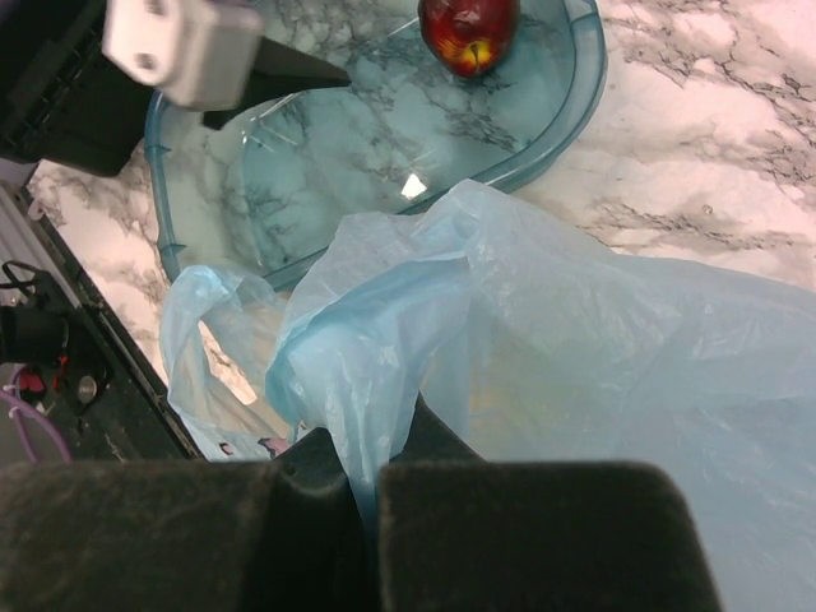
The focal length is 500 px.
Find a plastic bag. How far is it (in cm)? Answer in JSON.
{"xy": [715, 344], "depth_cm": 28.2}
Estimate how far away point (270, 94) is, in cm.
28.4
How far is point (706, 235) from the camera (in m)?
0.323
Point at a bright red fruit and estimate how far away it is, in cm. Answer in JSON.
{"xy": [468, 35], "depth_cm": 35.4}
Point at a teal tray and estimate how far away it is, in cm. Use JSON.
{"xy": [253, 194], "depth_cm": 49.3}
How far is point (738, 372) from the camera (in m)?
0.286
